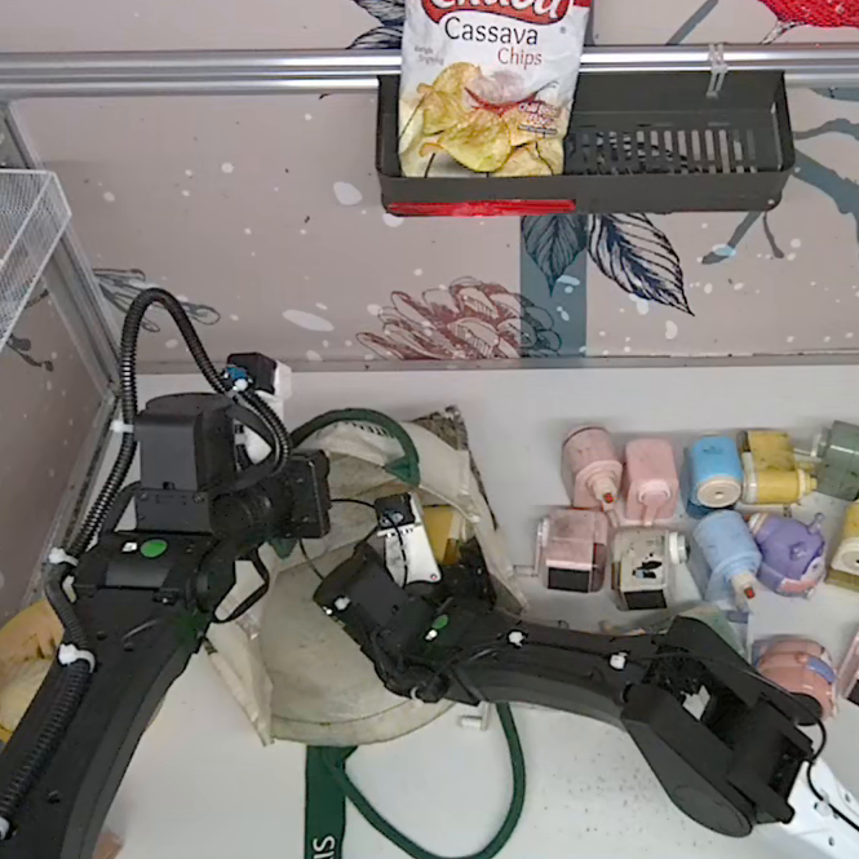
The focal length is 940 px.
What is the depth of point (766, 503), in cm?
107.5
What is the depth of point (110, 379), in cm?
125.9
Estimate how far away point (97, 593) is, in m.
0.56
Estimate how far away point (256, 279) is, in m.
1.17
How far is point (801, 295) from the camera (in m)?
1.21
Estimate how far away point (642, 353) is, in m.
1.27
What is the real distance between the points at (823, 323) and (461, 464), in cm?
58.1
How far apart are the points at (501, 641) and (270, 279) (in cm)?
64.6
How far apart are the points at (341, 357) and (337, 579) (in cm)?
50.8
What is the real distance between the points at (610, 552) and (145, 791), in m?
0.51
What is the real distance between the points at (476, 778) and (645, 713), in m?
0.33
